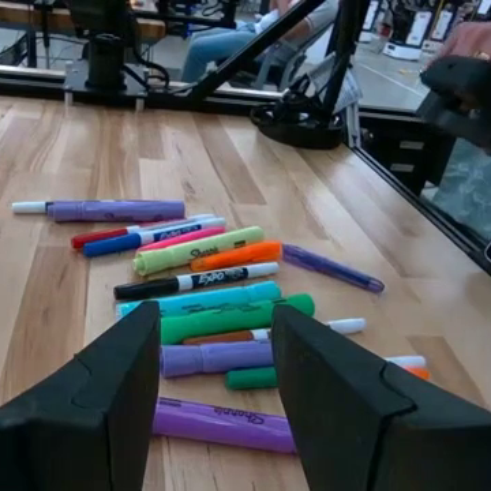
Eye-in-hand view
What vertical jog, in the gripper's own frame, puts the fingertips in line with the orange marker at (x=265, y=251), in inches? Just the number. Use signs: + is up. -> -3.0
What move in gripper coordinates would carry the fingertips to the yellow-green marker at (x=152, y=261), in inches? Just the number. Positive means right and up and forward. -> (-1.4, -2.8, 8.9)
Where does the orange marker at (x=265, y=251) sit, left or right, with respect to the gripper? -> right
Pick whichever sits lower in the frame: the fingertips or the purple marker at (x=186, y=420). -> The purple marker at (x=186, y=420).
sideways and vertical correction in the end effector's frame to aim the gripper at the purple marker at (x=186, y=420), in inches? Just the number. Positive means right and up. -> (-0.4, -4.2)
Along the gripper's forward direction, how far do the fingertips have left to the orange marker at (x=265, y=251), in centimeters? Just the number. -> 26.3
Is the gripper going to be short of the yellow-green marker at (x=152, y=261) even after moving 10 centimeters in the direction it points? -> Yes.
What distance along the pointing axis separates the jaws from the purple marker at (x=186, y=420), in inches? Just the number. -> 3.5
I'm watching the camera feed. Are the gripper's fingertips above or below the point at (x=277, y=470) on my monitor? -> Above.
